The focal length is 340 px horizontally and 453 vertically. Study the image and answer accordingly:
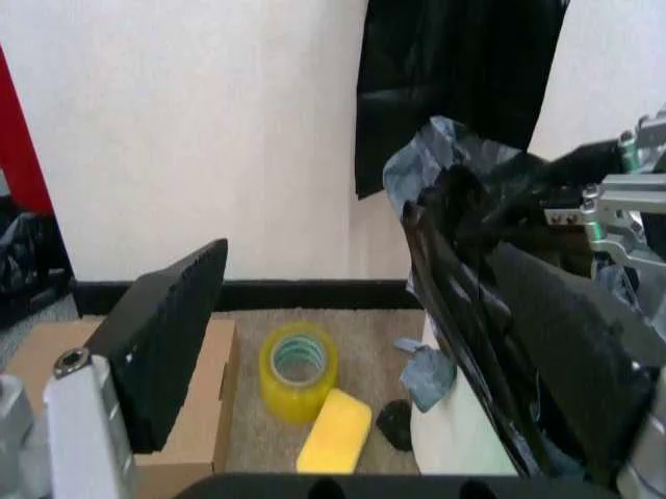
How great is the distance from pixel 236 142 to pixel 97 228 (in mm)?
265

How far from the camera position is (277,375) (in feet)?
1.637

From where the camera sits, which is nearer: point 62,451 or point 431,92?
point 62,451

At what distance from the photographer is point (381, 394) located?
54.6 cm

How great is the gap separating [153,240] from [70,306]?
0.204 metres

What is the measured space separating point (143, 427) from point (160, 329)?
0.056 ft

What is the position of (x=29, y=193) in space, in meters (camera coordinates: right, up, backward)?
(-0.603, 0.088, -0.664)

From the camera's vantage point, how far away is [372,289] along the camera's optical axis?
25.79 inches

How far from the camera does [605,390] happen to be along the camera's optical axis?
7.6cm

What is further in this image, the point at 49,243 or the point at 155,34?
the point at 49,243

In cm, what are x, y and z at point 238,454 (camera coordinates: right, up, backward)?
(-12.8, -20.9, -46.1)

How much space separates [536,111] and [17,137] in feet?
2.802

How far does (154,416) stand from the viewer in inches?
3.16

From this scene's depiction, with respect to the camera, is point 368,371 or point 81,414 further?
point 368,371

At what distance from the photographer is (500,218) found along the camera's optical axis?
0.868 feet

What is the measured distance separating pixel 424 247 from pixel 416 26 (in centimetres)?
23.7

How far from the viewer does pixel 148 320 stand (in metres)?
0.079

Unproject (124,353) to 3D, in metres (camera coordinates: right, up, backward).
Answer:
(-0.044, -0.016, -0.071)

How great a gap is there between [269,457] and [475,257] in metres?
0.342

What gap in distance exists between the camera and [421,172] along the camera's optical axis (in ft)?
1.339

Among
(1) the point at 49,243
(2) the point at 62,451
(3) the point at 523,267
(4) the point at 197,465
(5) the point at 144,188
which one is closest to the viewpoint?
(2) the point at 62,451

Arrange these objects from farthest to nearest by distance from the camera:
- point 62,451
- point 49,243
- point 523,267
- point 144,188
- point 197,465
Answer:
1. point 49,243
2. point 144,188
3. point 197,465
4. point 523,267
5. point 62,451

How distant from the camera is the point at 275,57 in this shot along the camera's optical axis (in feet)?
1.567
